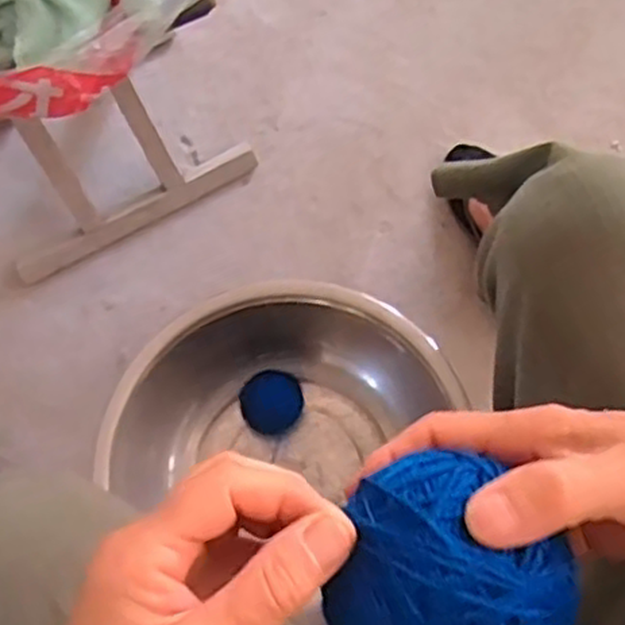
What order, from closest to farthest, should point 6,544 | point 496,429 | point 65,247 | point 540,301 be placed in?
point 496,429
point 6,544
point 540,301
point 65,247

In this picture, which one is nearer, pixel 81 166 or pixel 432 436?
pixel 432 436

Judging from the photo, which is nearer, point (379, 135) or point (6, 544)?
point (6, 544)

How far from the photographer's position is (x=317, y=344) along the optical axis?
822 millimetres

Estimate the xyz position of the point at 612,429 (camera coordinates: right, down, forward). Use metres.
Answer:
(0.105, 0.041, 0.272)

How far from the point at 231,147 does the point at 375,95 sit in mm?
194

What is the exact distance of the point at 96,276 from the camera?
2.910ft

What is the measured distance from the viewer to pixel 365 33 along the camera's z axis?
1028 mm

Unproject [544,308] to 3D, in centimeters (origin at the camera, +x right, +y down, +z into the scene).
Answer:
(11.6, -0.2, 38.9)

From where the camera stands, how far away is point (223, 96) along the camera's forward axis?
0.989 metres

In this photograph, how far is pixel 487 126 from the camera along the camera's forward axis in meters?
0.966

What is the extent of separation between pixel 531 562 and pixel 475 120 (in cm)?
80.2

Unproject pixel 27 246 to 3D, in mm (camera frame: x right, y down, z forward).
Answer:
(-326, -76, 890)

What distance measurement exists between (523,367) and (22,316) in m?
0.629

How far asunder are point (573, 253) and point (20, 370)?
646mm

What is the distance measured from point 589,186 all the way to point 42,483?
0.308 meters

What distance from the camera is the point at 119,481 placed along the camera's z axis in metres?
0.698

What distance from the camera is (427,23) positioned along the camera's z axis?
41.33 inches

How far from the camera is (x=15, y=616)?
331mm

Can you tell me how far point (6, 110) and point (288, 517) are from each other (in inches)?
16.77

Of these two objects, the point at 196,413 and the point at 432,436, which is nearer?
the point at 432,436

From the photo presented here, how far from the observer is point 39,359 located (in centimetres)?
84.5

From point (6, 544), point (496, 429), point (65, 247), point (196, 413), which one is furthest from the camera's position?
point (65, 247)
